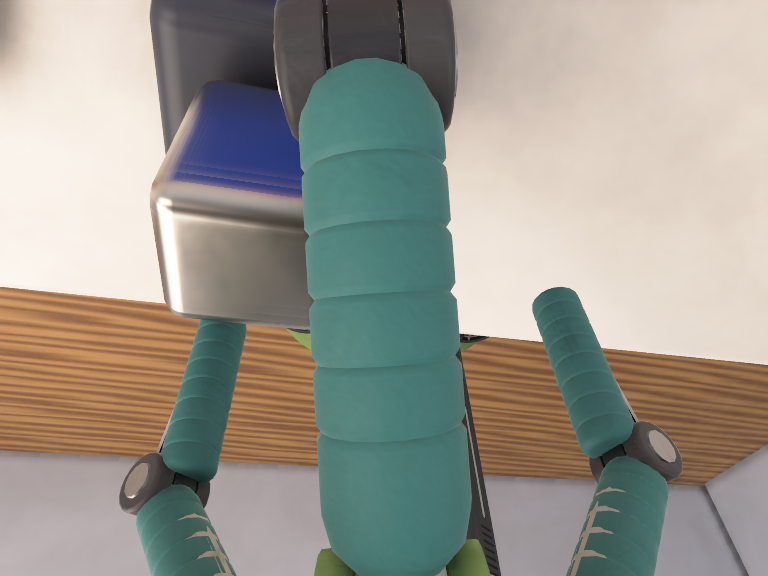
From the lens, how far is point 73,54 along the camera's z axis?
17.0 cm

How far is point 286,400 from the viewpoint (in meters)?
1.765

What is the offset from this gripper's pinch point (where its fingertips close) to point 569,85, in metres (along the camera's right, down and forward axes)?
(0.069, -0.061, 0.053)

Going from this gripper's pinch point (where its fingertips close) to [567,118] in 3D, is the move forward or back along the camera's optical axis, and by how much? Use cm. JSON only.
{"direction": "forward", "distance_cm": 6.2}

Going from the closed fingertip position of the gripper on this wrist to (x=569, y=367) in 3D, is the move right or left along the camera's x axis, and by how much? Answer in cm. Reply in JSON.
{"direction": "right", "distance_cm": 4.8}

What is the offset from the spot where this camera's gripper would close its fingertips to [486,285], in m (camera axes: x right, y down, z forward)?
(0.053, 0.012, 0.128)

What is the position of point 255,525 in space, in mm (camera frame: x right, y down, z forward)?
(-498, 921, 1945)

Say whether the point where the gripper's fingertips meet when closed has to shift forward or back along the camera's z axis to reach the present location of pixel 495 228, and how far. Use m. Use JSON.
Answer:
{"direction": "forward", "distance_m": 0.101}

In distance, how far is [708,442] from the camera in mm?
2142

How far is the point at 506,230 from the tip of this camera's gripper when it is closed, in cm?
11.8

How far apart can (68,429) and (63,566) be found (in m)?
0.458

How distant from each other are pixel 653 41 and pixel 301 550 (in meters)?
2.096

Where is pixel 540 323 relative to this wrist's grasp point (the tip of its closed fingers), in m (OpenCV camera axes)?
(0.045, 0.024, 0.013)

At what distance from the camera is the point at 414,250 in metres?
0.041

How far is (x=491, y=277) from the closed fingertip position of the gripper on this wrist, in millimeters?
136

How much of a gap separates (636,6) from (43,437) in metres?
2.287

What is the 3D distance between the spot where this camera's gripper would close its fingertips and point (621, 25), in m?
0.117

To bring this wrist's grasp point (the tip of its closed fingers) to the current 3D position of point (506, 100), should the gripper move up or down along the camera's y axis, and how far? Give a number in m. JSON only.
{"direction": "up", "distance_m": 0.057}

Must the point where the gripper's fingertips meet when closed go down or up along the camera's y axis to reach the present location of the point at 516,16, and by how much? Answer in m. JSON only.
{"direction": "up", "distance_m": 0.077}

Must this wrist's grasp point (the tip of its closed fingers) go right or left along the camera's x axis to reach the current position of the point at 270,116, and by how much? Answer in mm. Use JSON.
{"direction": "left", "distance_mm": 23}
